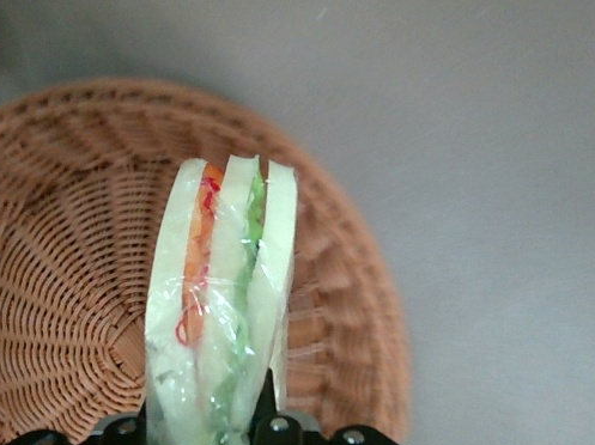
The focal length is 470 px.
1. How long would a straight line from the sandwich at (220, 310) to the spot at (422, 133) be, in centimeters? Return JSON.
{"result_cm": 18.3}
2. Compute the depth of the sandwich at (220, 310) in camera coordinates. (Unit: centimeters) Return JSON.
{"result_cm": 12.8}
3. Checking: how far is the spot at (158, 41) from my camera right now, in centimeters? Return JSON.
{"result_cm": 27.2}
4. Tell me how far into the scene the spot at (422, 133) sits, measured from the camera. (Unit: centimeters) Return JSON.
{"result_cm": 26.7}
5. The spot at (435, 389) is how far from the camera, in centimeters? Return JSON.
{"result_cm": 27.6}
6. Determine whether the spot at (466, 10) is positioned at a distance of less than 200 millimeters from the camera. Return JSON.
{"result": false}
